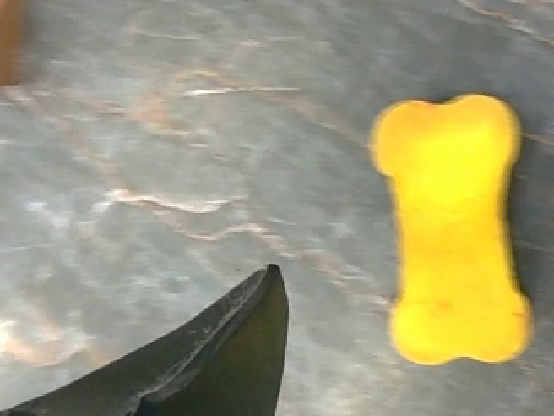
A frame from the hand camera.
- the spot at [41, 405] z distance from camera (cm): 9.0
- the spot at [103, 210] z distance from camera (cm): 23.4
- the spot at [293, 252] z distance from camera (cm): 22.0
